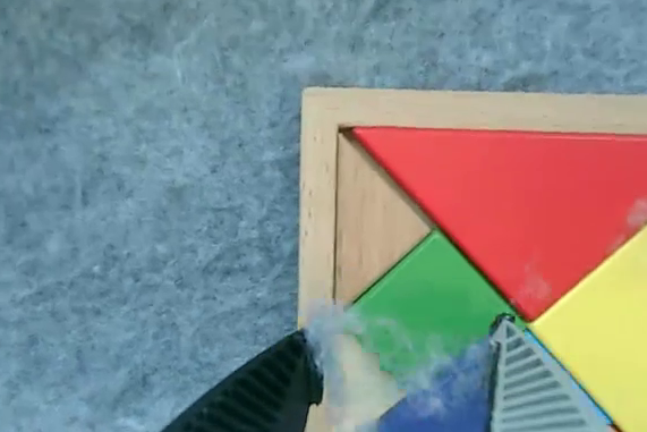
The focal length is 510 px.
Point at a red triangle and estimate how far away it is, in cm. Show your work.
Position in the image: (538, 205)
Endpoints: (525, 317), (530, 133)
Size in the image = sqrt((530 - 525)**2 + (317 - 133)**2) = 184 px
True size ~ 4.7 cm
Distance = focal length * true size / size in the image = 510 * 4.7 / 184 = 13.0 cm
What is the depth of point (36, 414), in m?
0.152
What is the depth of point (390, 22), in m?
0.136
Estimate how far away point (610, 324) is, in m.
0.132
